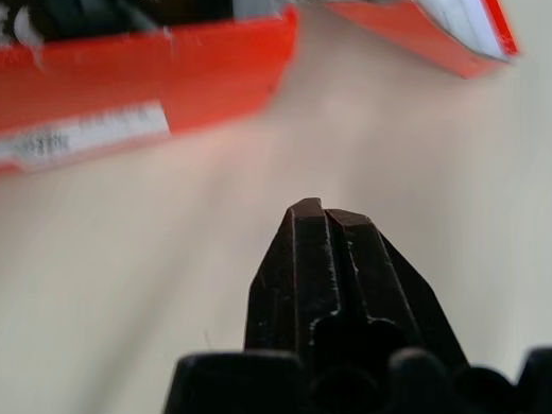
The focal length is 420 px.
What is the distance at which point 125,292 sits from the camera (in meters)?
0.16

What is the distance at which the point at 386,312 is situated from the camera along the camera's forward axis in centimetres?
6.3

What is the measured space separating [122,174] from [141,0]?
2.56 inches

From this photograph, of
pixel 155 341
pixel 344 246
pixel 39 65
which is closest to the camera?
pixel 344 246

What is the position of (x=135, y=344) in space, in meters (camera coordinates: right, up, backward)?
(-0.051, -0.050, -0.157)

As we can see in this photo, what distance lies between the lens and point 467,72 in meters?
0.20

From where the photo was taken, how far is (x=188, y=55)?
0.12 metres

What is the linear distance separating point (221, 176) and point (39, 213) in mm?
68

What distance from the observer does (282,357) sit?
5.7cm

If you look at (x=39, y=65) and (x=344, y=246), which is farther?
(x=39, y=65)

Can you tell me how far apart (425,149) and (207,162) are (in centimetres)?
10.2

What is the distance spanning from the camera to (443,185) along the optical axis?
0.637 feet

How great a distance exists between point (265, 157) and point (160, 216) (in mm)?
49

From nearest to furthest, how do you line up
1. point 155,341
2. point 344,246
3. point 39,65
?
point 344,246 < point 39,65 < point 155,341

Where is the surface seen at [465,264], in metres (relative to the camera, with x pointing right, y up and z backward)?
(0.086, -0.026, -0.186)

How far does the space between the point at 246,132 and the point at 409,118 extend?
0.08 meters

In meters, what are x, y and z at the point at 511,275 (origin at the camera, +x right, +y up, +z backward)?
(0.109, -0.032, -0.191)

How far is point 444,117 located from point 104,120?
0.501 ft

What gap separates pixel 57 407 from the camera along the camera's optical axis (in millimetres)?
149

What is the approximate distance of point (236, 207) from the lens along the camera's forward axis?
173mm

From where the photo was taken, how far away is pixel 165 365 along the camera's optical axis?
15.7 cm

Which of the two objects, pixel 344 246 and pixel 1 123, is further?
pixel 1 123
